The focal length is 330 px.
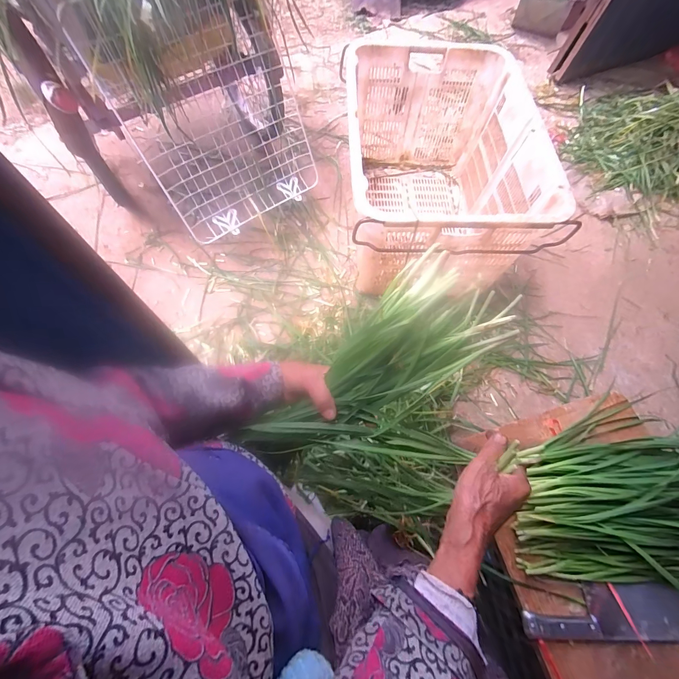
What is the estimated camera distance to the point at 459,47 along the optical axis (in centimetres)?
102.6

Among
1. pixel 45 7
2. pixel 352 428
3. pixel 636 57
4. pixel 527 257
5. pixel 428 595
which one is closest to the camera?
pixel 428 595

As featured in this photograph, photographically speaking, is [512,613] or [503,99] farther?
[503,99]

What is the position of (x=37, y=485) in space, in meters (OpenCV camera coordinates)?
(-0.154, 0.075, 0.169)

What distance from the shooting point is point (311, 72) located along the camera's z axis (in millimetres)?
1526

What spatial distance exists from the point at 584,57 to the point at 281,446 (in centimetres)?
222.5

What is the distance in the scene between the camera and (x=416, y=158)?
51.12 inches

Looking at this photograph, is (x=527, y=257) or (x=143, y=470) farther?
(x=527, y=257)

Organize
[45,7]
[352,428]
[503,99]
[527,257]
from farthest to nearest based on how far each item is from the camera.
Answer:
[527,257] > [503,99] > [45,7] > [352,428]

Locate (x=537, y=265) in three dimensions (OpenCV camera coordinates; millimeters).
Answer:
(692, -259, 1161)

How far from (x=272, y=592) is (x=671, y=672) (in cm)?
62.0

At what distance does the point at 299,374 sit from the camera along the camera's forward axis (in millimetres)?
450

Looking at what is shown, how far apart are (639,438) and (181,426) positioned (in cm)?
76.0

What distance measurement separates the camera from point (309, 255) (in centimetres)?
110.5

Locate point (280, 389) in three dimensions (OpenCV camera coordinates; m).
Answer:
(-0.080, 0.069, 0.454)

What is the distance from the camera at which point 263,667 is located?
23.0 cm

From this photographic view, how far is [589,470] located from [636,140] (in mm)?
1545

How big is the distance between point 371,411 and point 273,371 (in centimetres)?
14.5

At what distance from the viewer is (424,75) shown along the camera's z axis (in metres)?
1.068

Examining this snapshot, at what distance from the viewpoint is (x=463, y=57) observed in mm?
1028

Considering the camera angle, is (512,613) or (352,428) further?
(512,613)

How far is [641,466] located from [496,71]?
114.8cm

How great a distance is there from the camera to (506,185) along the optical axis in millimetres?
982
